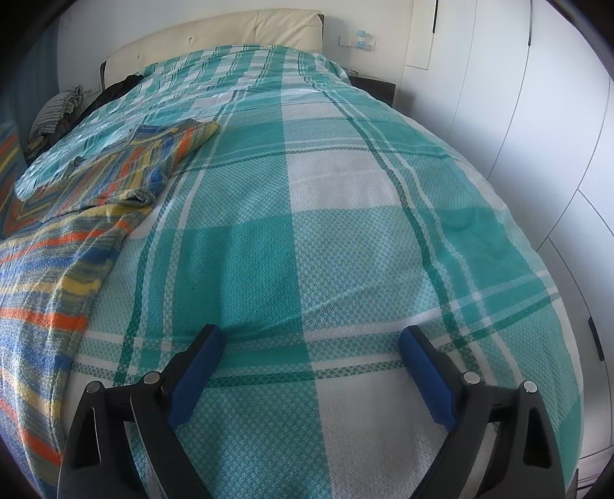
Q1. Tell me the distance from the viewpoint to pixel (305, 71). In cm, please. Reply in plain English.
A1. The estimated depth of pixel (305, 71) from the camera is 81.6 cm.

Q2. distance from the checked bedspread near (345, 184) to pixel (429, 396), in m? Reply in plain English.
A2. Between the checked bedspread near (345, 184) and pixel (429, 396), the distance is 0.132 m.

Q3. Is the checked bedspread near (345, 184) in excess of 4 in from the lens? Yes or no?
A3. Yes.

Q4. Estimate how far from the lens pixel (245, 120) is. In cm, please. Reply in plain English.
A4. The distance from the camera to pixel (245, 120) is 24.4 cm.

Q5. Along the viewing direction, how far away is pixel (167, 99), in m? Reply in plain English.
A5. In this image, the depth of pixel (167, 99) is roughly 0.610 m.

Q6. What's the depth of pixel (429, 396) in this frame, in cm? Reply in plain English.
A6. From where the picture was taken, pixel (429, 396) is about 6.6 cm away.

